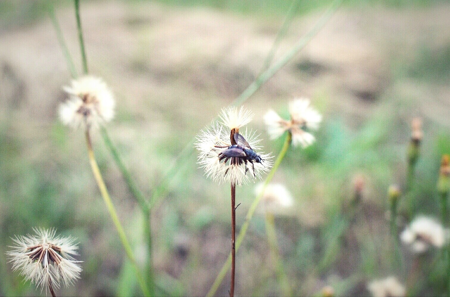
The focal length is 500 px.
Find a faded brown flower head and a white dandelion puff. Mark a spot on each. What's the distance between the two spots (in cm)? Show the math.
Faded brown flower head: at (45, 258), depth: about 11.3 cm
White dandelion puff: at (223, 142), depth: about 12.0 cm
Gap in the image plane: about 4.8 cm
Depth gap = 12.0 - 11.3 = 0.7 cm
Total distance = sqrt(gap in the image plane^2 + depth gap^2) = sqrt(4.8^2 + 0.7^2) = 4.9 cm
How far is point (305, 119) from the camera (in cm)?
14.5
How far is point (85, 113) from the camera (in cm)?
16.3
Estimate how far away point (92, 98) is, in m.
0.166
